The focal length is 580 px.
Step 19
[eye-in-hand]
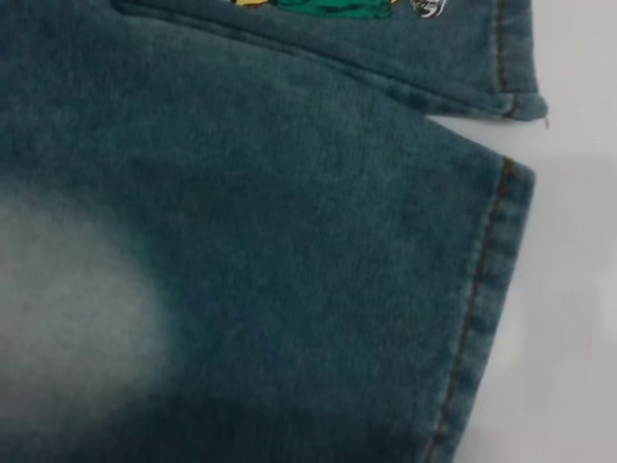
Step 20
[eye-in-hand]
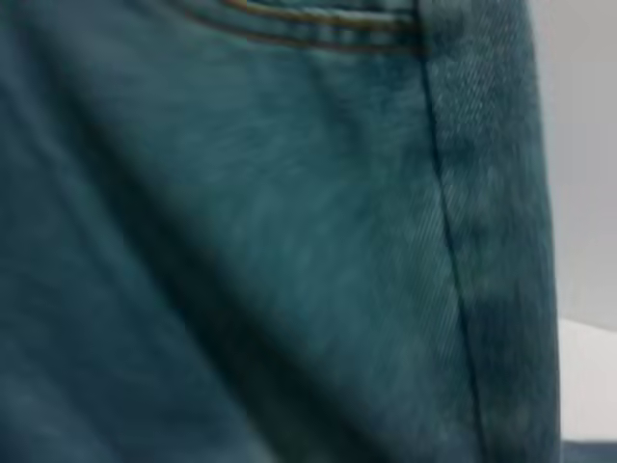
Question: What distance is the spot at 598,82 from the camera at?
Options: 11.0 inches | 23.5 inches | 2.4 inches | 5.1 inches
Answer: 11.0 inches

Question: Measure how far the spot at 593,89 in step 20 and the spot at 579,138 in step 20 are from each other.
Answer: 1.0 inches.

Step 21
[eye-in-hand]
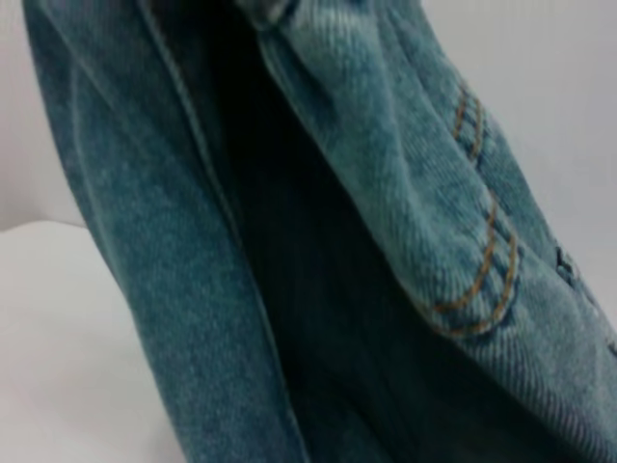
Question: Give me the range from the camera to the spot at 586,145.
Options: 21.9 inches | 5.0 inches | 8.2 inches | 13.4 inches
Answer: 13.4 inches

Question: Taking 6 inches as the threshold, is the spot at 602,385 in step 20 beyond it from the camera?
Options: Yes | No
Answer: Yes

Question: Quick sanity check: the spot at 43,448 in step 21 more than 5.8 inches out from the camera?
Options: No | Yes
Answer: Yes

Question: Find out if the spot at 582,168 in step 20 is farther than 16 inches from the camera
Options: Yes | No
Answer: No

